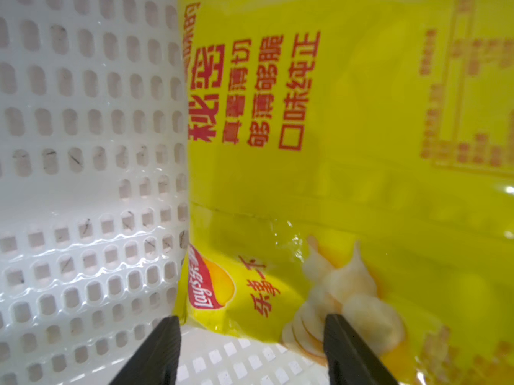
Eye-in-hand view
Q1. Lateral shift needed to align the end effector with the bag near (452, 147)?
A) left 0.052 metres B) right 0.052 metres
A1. B

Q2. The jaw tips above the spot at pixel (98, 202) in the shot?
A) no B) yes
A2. A

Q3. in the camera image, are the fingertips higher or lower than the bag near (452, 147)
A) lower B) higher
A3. A

